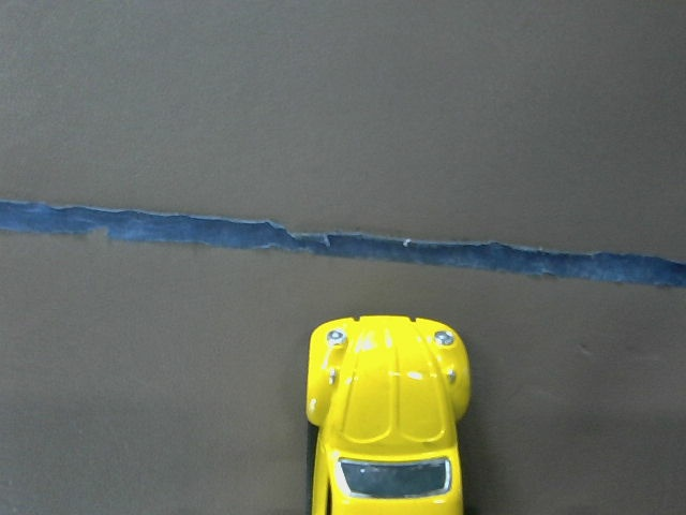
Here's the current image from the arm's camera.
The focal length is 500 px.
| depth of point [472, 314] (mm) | 163 |
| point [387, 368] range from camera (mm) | 137 |
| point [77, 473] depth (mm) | 156 |
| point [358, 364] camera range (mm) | 137 |
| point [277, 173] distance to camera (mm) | 157 |
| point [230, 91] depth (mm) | 155 |
